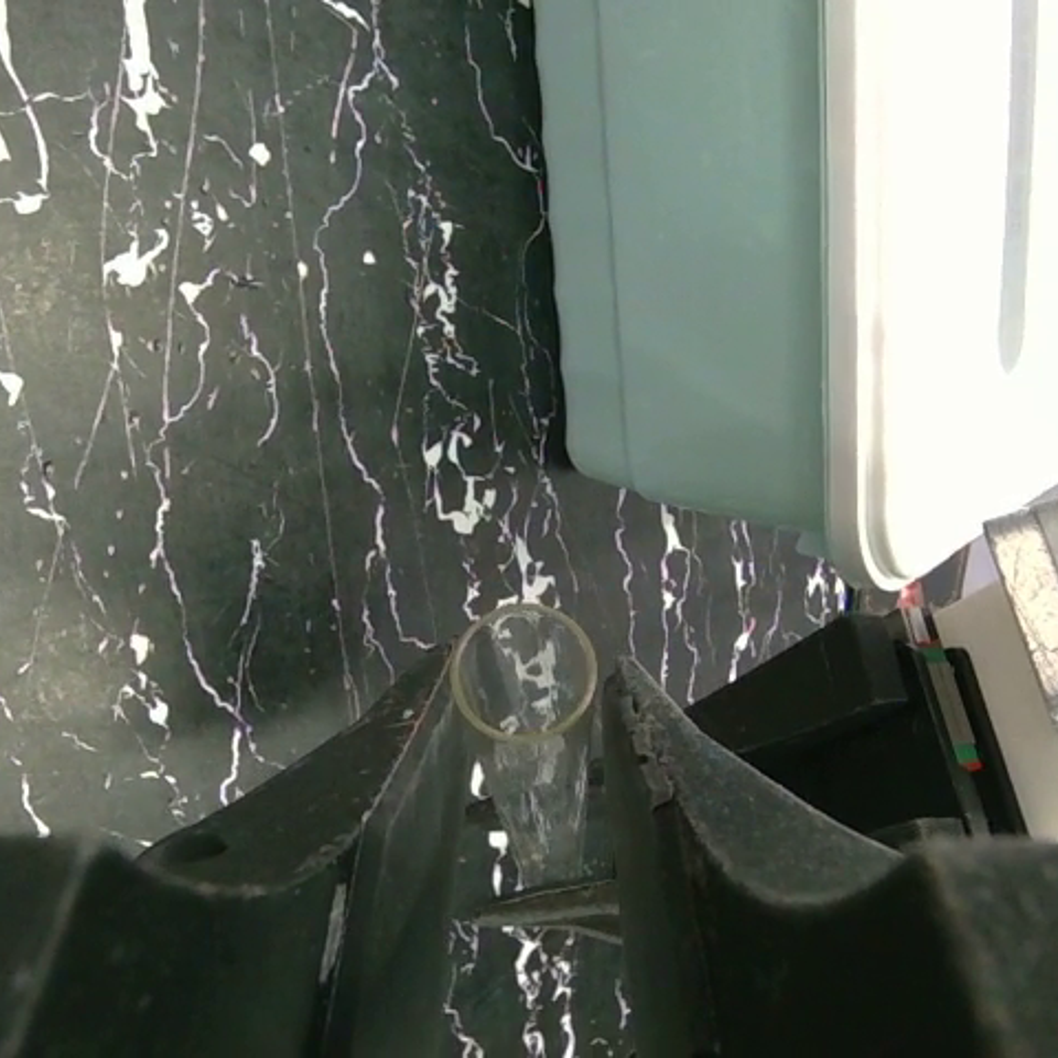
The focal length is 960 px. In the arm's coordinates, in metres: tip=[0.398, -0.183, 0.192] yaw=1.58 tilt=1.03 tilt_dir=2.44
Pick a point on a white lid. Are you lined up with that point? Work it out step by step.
White lid: at (962, 82)
Where the gripper would land, going straight down: (76, 531)
Error right in the picture ≈ 0.203 m
Error up in the picture ≈ 0.130 m
Picture right, in the arm's axes = (cos(yaw), sin(yaw)) = (cos(1.58), sin(1.58)) = (-0.009, 1.000)
Picture up, in the arm's axes = (-sin(yaw), cos(yaw)) = (-1.000, -0.009)
Move = error right * picture right + error up * picture up = 0.203 * (-0.009, 1.000) + 0.130 * (-1.000, -0.009) = (-0.132, 0.202) m
New position = tip + move = (0.398, -0.183) + (-0.132, 0.202) = (0.266, 0.019) m
Distance to move = sqrt((-0.132)^2 + 0.202^2) = 0.241 m
Lined up (within 0.02 m)? 0.241 >= 0.02, so no
